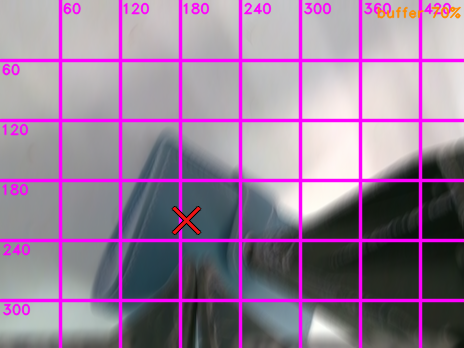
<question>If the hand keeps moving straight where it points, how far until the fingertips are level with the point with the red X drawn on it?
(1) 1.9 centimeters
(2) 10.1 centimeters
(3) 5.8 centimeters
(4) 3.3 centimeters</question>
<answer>(1) 1.9 centimeters</answer>
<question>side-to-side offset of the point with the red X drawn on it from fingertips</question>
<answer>0.4 centimeters to the left</answer>
